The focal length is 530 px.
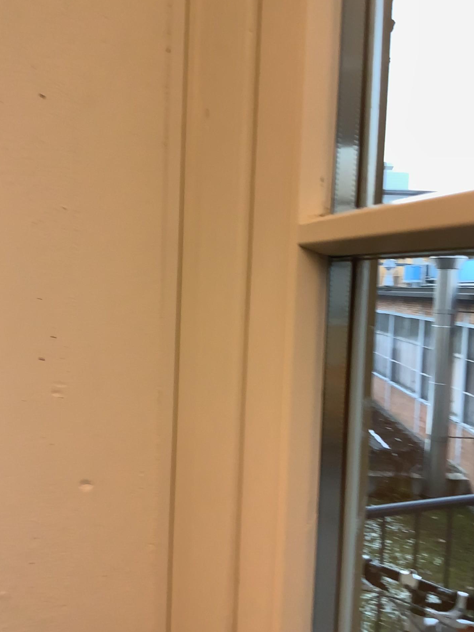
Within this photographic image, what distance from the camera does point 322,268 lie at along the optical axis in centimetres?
40

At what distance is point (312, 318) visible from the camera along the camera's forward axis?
409mm

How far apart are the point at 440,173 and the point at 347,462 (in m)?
0.51

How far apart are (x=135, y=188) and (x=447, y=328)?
0.50m

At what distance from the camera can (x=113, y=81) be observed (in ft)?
1.91

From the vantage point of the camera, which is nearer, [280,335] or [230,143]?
[280,335]

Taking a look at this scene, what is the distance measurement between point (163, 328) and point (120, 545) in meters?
0.26

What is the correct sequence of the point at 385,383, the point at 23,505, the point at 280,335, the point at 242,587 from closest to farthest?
the point at 280,335 → the point at 242,587 → the point at 23,505 → the point at 385,383

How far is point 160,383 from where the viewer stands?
0.63m

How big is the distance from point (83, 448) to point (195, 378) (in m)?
0.15

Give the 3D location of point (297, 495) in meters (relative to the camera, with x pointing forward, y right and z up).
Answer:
(0.41, 0.05, -0.14)

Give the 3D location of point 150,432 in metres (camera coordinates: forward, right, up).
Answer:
(0.62, -0.10, -0.14)

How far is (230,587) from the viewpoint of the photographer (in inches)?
19.5

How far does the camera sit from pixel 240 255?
19.2 inches

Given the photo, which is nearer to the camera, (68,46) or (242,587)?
(242,587)

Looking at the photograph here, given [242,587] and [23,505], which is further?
[23,505]

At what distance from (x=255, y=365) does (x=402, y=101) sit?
0.49 metres

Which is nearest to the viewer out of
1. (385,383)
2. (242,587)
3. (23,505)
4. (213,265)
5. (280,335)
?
(280,335)

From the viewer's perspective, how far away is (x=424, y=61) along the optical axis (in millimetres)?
750

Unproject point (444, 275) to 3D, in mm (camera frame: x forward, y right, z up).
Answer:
(781, 306, 59)

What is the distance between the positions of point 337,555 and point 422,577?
1.52 ft

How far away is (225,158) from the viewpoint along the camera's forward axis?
1.68 ft

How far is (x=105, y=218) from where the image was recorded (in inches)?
23.1
